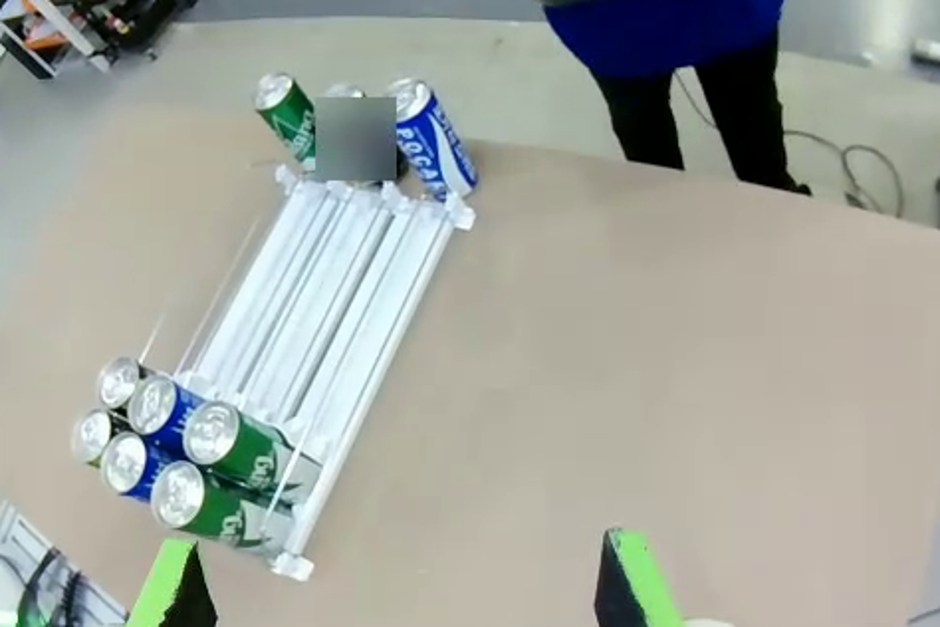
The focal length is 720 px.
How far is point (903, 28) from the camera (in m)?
1.55
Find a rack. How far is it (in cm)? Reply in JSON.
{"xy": [302, 344], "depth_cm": 70.7}
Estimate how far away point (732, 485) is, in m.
0.50
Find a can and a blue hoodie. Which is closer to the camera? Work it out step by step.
Can: pixel (284, 106), depth ≈ 70.1 cm
Blue hoodie: pixel (663, 28), depth ≈ 83.6 cm
Comparison: 70.1 < 83.6
Closer to the camera: can
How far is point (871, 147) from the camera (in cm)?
146.7
